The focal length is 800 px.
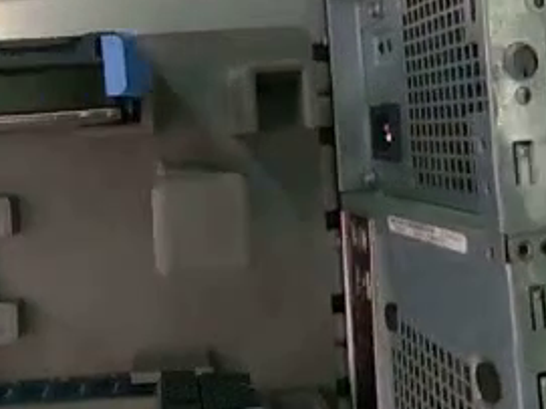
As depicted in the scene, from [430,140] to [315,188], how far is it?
0.089 m

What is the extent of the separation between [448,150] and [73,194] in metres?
0.168

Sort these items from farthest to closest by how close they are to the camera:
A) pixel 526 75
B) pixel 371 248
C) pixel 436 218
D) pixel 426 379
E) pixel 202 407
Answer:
pixel 371 248 → pixel 426 379 → pixel 436 218 → pixel 526 75 → pixel 202 407

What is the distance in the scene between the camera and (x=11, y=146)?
0.353 m

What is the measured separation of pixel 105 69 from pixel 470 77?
0.109 metres

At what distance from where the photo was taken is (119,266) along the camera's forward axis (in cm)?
36.8

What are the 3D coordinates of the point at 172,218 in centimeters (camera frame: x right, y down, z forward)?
(-4.6, 0.6, 36.5)

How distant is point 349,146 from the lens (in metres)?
0.379

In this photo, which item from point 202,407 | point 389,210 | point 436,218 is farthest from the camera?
point 389,210

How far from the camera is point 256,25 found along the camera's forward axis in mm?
378

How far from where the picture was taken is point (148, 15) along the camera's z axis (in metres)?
0.369

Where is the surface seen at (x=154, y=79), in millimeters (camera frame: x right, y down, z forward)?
(-55, -58, 364)

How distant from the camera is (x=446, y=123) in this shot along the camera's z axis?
28.9cm

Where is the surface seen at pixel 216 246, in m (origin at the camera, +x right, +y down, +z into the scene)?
(-0.027, 0.019, 0.375)

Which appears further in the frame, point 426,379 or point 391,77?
point 391,77

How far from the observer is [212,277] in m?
0.377

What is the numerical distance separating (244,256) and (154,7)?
0.409 feet

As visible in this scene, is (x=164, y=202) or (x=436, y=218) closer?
(x=436, y=218)

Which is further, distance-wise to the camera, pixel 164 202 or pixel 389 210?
pixel 164 202

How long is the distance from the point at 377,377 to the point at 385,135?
100 millimetres

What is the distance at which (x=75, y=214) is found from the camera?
36.2cm

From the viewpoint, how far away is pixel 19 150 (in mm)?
354
